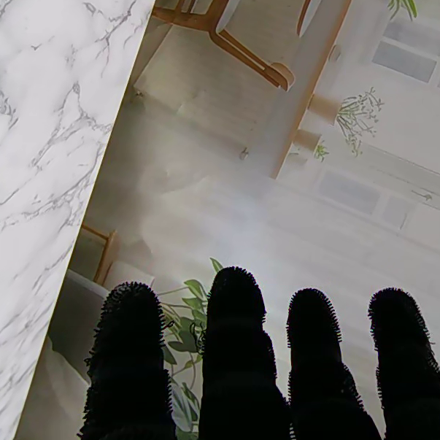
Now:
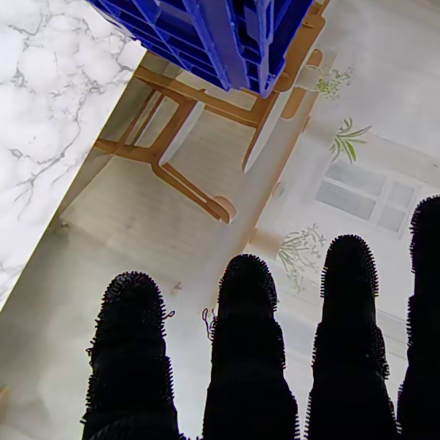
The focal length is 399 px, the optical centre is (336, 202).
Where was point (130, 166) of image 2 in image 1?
[189, 35]
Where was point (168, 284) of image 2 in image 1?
[235, 150]
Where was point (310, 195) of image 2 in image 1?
[367, 57]
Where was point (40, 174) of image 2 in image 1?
[113, 31]
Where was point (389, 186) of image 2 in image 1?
out of view
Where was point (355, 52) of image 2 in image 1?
out of view
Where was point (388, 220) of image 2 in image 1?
out of view
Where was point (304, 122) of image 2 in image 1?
out of view
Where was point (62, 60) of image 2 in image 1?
out of view
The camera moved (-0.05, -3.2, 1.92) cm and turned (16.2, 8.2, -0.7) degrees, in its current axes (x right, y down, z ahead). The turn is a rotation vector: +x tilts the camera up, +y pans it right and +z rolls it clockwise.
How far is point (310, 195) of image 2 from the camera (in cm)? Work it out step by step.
Same point in image 1: (367, 57)
Lens distortion: small
Without the rotation = (367, 57) rotated by (-16.2, -8.2, 0.7) degrees = (310, 176)
Disparity in y = 176 - 195 = -19 px
Pixels from centre = 176 - 202 = -26 px
Depth = (focal length · move down - pixels from centre · move ahead) / disparity = (399 · (-3.2) - (-26) · 1.92) / (-19) = (-1276.8 - (-49.92)) / (-19) = -1226.88 / (-19) = 64.6 cm
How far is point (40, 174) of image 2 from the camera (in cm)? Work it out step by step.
Same point in image 1: (113, 31)
Lens distortion: small
Without the rotation = (113, 31) rotated by (-16.2, -8.2, 0.7) degrees = (55, 141)
Disparity in y = 141 - 174 = -33 px
Pixels from centre = 141 - 202 = -61 px
Depth = (focal length · move down - pixels from centre · move ahead) / disparity = (399 · (-3.2) - (-61) · 1.92) / (-33) = (-1276.8 - (-117.12)) / (-33) = -1159.68 / (-33) = 35.1 cm
